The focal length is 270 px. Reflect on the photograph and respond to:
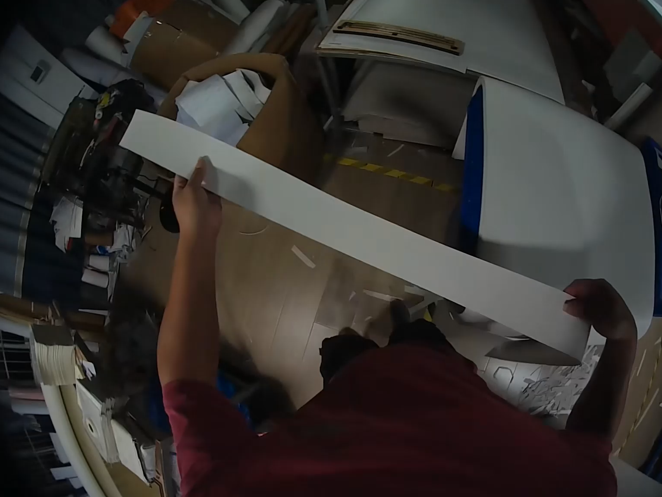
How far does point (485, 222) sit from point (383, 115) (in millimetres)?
1024

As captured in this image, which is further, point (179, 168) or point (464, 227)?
point (464, 227)

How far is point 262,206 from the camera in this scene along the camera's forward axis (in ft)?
1.315

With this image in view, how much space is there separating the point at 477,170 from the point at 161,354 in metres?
0.671

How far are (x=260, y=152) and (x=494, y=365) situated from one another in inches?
63.36

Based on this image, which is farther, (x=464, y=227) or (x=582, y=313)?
(x=464, y=227)

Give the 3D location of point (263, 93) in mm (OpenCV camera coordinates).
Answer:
(-332, -706, 1046)

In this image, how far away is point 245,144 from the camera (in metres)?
0.850

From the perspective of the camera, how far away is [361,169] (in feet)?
5.011

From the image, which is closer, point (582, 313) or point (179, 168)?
point (582, 313)

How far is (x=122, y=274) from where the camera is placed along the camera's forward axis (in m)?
1.724

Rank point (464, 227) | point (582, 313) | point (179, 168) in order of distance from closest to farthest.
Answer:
point (582, 313), point (179, 168), point (464, 227)

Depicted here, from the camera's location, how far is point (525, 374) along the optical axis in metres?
1.107

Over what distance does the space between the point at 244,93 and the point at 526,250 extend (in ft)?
4.199

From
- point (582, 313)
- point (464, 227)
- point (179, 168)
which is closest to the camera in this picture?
point (582, 313)

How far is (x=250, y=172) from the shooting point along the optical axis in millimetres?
386

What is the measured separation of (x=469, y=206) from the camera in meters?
0.492

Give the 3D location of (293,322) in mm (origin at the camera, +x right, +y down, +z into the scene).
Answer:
(-216, 420, 1462)

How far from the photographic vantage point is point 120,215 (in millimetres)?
1863

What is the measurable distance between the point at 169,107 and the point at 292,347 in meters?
1.514

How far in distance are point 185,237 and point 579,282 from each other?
553 millimetres

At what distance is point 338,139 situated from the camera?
153.0 cm

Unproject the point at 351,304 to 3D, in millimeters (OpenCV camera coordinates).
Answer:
(110, 308, 1422)
